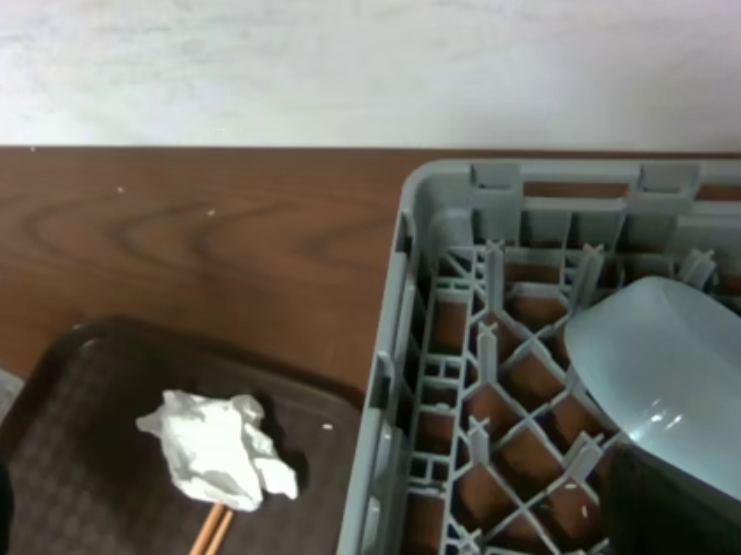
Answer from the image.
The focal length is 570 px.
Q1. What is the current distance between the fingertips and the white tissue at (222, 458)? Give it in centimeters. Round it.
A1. Roughly 32 centimeters.

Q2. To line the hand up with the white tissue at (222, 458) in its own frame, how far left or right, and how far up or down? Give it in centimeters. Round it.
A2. Left by 7 centimeters / down by 20 centimeters.

